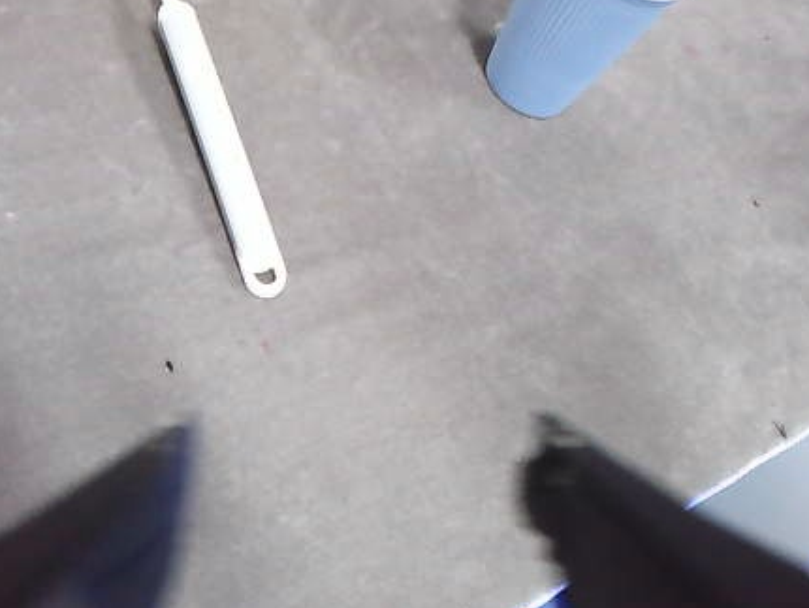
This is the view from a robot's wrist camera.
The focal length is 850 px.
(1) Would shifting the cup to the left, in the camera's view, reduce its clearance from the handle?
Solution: yes
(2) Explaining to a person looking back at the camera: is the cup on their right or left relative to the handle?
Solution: left
